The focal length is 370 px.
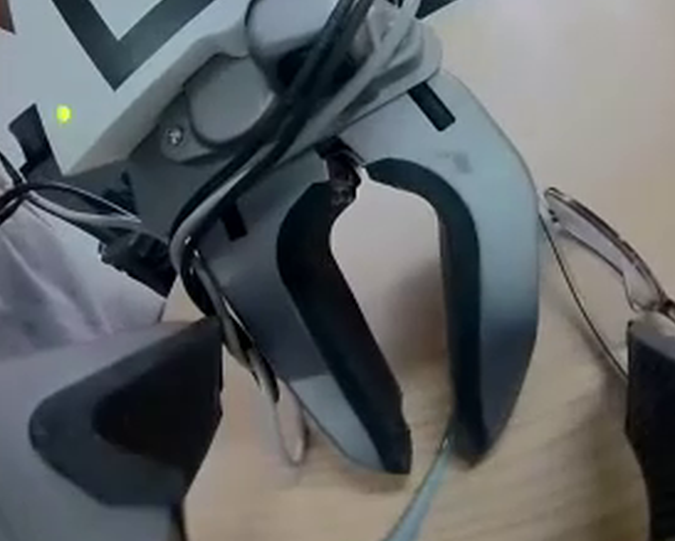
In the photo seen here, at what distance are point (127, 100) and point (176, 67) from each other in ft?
0.060

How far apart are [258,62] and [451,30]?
0.371 m

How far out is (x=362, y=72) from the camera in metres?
0.103

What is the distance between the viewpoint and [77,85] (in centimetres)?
10.1

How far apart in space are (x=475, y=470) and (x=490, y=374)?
0.037m

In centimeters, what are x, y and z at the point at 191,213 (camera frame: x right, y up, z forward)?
(-5.0, 1.7, 12.9)

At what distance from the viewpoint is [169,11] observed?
3.58 inches

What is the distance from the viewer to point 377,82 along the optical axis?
10.8cm

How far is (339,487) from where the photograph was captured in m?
0.158

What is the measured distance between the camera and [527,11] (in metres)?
0.280

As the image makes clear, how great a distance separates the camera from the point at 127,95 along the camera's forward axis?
10.1 cm

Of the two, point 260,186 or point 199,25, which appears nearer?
point 199,25

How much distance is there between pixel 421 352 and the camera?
17.0 centimetres

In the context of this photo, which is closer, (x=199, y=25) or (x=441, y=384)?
(x=199, y=25)

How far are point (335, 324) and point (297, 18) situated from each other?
0.332 feet

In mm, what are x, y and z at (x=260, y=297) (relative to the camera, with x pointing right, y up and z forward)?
(-26, -10, 136)

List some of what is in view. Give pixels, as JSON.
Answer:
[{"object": "glasses", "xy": [614, 250]}]

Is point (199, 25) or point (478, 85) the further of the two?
point (478, 85)
